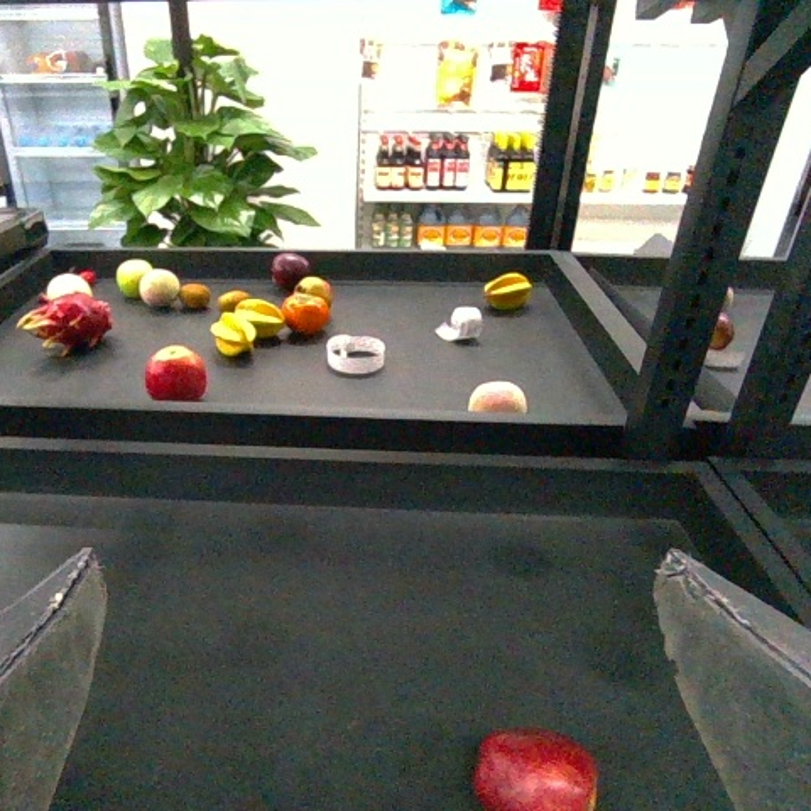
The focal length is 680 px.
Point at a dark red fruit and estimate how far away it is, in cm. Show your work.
Pixel: (534, 774)
Opposite edges: (473, 769), (597, 769)
Size in the image = 597 - 473 = 124 px
Real size ≈ 8.7 cm
Depth = focal length · real size / size in the image = 680 · 8.7 / 124 = 47.7 cm
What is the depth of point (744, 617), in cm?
8.1
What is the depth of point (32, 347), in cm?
124.3
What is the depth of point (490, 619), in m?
0.667
